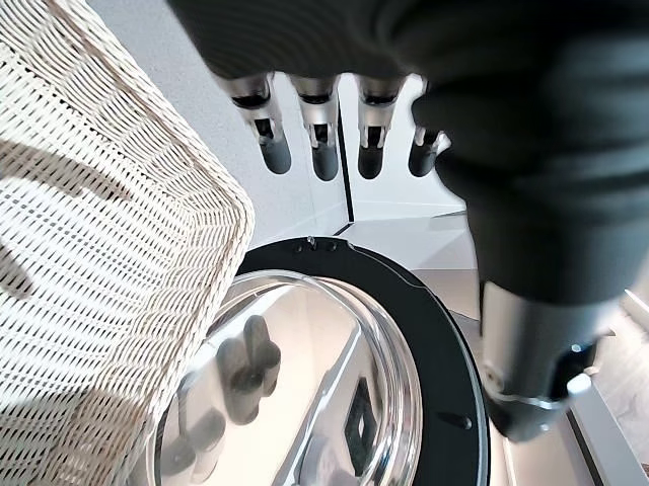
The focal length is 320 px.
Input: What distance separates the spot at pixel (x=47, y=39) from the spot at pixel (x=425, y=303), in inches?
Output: I get 15.4 inches.
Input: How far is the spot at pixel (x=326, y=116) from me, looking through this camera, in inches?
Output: Roughly 5.6 inches from the viewpoint.
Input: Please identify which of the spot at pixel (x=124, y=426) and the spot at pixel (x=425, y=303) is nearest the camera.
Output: The spot at pixel (x=124, y=426) is nearer the lens.
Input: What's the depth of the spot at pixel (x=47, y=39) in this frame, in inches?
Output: The spot at pixel (x=47, y=39) sits about 8.5 inches away.
